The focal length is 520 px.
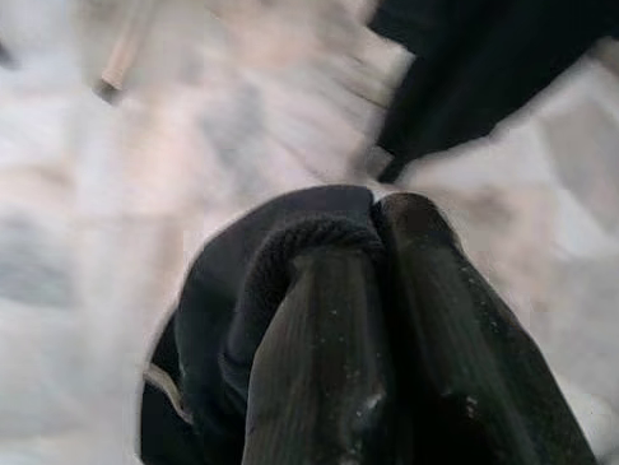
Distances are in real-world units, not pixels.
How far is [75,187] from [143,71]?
0.23 m

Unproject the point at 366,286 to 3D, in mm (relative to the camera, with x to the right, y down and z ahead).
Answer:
(7, 7, 70)

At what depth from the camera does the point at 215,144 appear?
856 mm

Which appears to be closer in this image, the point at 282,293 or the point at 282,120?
the point at 282,293

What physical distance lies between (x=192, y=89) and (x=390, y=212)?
0.85 m

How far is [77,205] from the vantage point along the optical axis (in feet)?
2.60

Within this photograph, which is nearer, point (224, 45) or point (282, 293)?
point (282, 293)

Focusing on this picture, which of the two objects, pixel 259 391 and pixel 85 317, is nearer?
pixel 259 391

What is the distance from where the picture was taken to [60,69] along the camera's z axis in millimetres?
834

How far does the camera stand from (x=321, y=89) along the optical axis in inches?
36.94

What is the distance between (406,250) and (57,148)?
2.801 ft

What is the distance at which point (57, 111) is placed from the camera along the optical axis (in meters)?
0.82

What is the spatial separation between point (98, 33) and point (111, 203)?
312 mm

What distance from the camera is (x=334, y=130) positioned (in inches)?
36.10

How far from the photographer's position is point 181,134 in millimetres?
848

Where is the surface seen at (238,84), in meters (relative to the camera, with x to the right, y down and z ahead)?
(-0.126, -0.263, 0.898)

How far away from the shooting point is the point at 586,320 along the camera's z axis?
92.7cm

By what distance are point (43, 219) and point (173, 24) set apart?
413mm

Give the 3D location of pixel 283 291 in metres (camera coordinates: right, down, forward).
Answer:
(-0.004, 0.009, 0.081)

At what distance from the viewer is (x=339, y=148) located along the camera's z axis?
0.91 m

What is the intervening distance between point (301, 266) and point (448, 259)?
2.1cm
